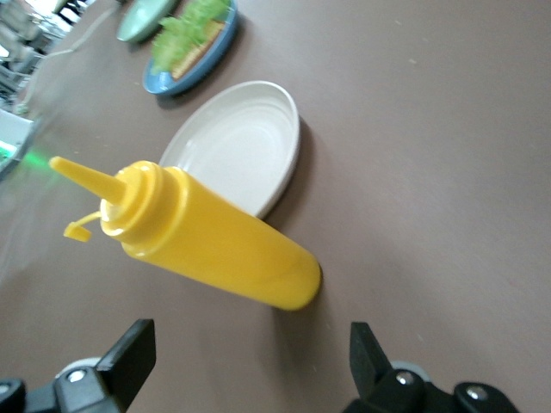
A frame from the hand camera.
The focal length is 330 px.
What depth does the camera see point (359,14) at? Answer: 13.8 in.
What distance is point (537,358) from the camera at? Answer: 6.3 in.
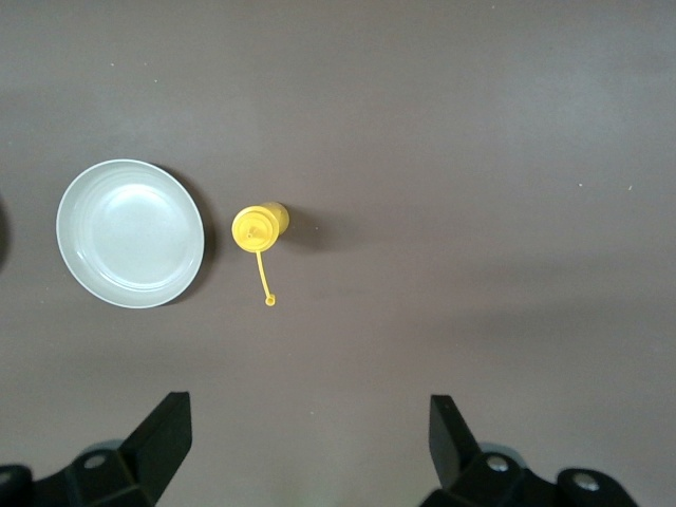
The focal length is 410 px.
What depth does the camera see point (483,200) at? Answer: 21.2 in.
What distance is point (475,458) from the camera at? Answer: 4.3 in.
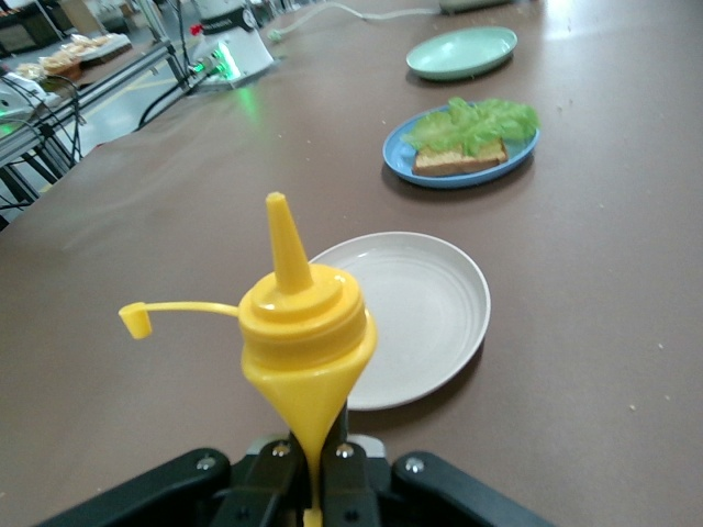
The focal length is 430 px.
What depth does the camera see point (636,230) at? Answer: 15.7 in.
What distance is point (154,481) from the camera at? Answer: 4.1 in.
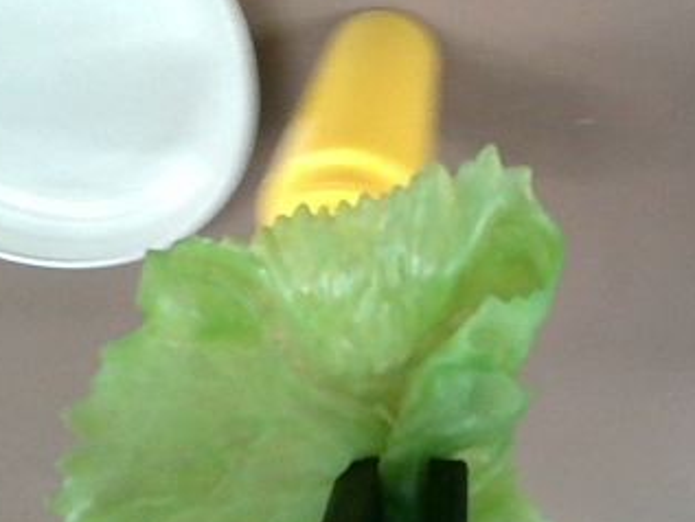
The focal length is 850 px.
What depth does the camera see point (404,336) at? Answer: 5.8 in.
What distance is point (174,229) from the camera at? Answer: 15.8 in.
